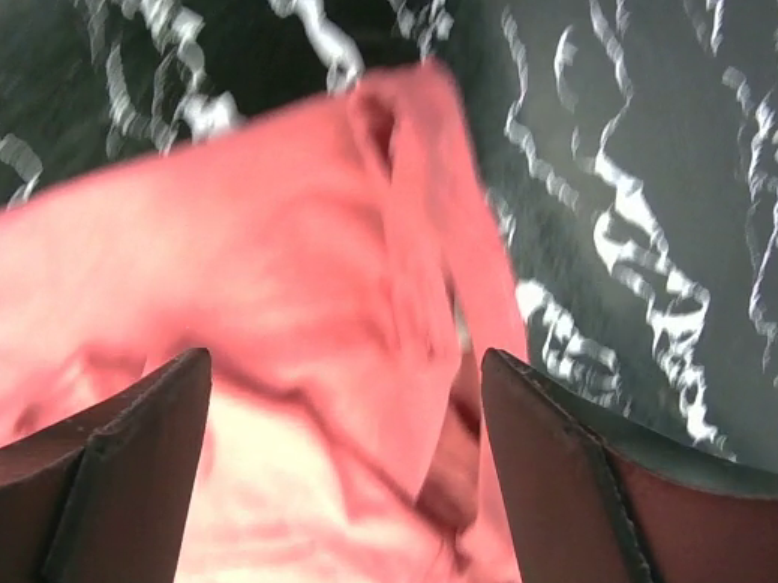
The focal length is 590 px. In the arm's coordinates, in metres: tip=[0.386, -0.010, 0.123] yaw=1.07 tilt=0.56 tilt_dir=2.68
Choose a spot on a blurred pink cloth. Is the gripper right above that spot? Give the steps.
Blurred pink cloth: at (240, 295)
Where the gripper would land: (352, 256)
Offset right in the image ~ -0.049 m
Offset up in the image ~ -0.018 m
Image right, in the arm's axes = (cos(yaw), sin(yaw)) = (cos(1.07), sin(1.07)) = (0.480, 0.877)
Image up, in the arm's axes = (-sin(yaw), cos(yaw)) = (-0.877, 0.480)
Move = offset right * image right + offset up * image up = -0.049 * (0.480, 0.877) + (-0.018) * (-0.877, 0.480) = (-0.008, -0.052) m
New position = tip + move = (0.386, -0.010) + (-0.008, -0.052) = (0.378, -0.062) m
Length of the move = sqrt((-0.008)**2 + (-0.052)**2) = 0.053 m
Lined up (within 0.02 m)? 0.053 >= 0.02, so no
